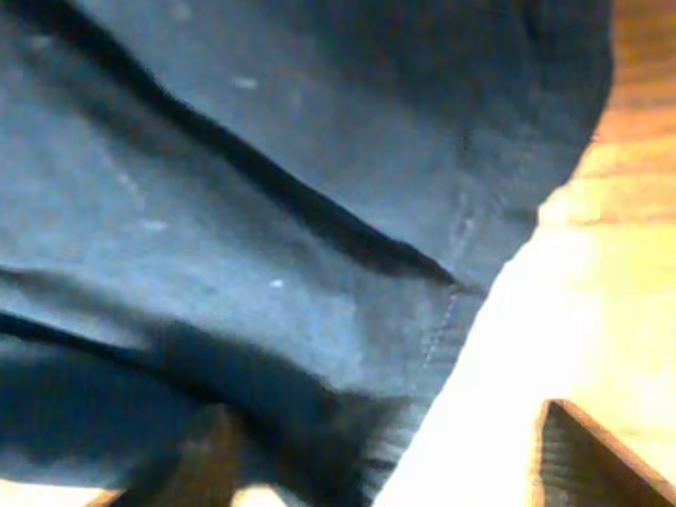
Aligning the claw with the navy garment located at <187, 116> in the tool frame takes 4.2 centimetres left and 3.7 centimetres up.
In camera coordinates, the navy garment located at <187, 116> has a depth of 13.3 centimetres.
